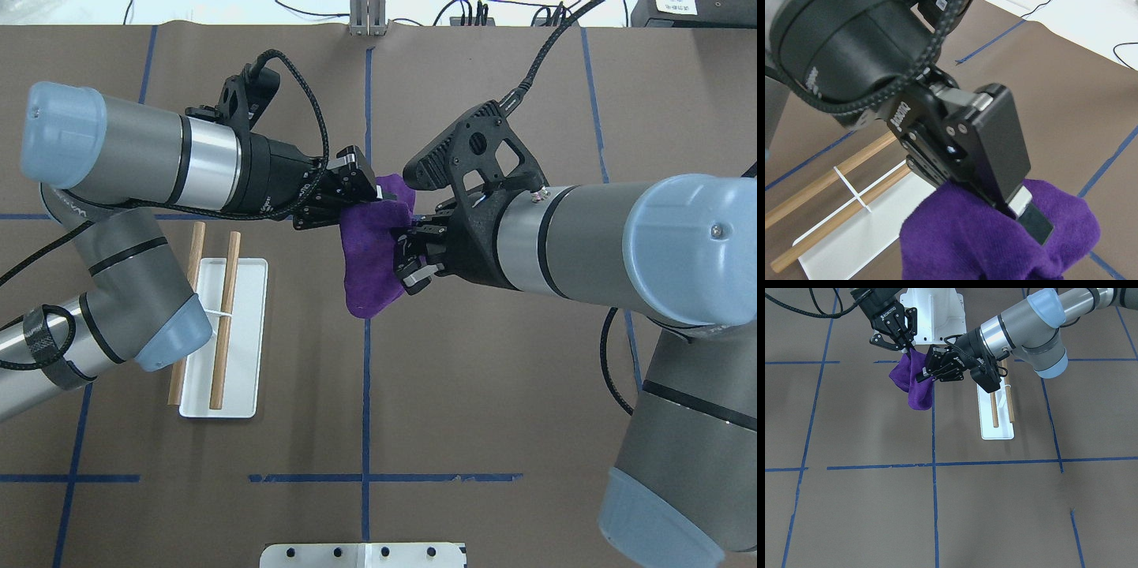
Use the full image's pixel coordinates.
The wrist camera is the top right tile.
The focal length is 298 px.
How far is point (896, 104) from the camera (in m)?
0.155
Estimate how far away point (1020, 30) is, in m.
0.780
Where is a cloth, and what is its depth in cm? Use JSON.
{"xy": [978, 255], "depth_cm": 14.2}
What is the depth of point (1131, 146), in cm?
54.1
